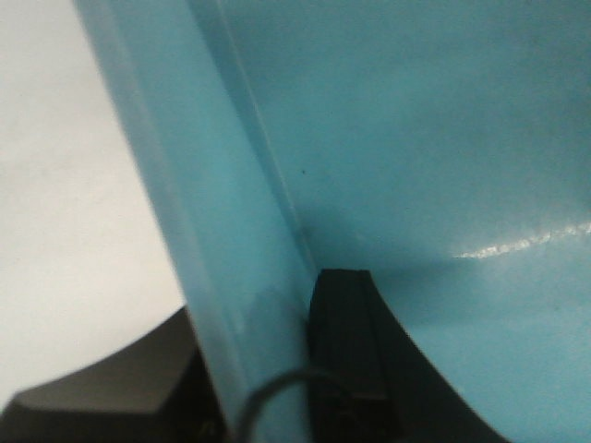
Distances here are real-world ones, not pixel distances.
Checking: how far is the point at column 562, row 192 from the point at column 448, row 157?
3.2 cm

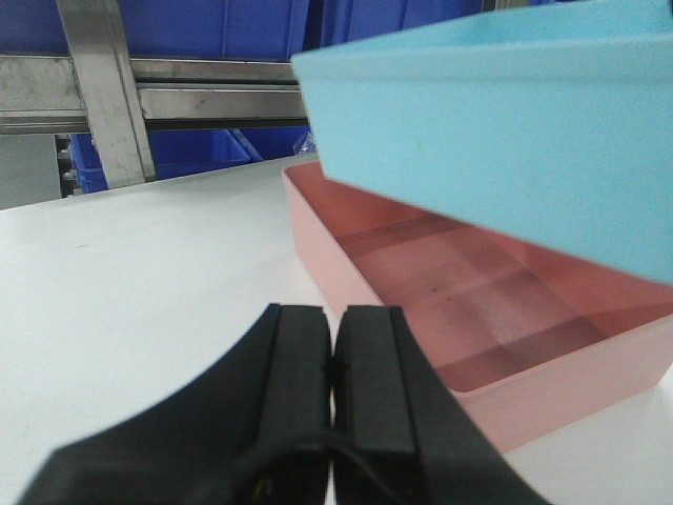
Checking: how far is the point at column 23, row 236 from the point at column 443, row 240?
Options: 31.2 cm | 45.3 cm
45.3 cm

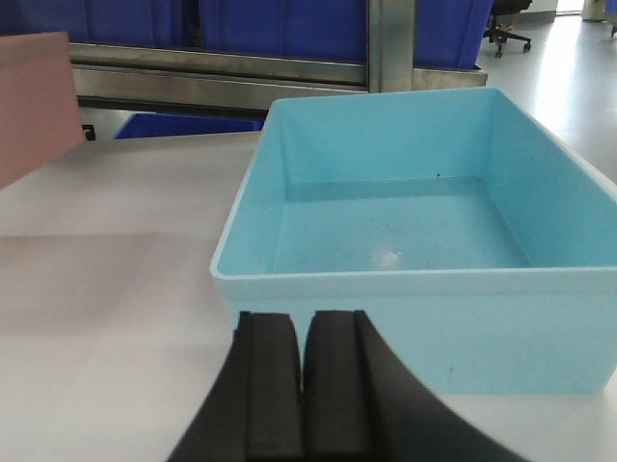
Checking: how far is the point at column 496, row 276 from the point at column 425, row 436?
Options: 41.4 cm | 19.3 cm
19.3 cm

